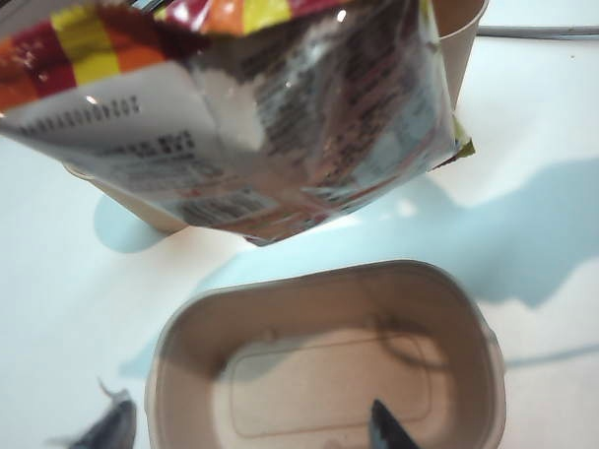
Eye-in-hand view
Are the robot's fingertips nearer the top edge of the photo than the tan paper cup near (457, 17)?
No.
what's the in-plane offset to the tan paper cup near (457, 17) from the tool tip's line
121 millimeters to the right and 62 millimeters up.
